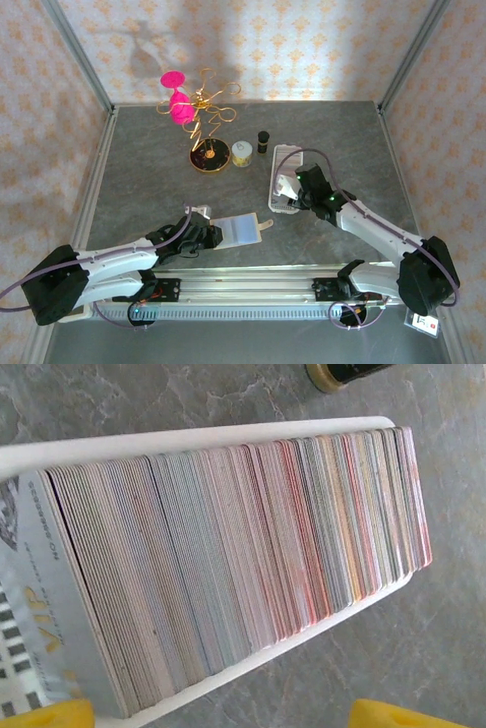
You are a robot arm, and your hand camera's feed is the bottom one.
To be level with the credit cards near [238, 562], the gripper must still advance 7.4 centimetres.
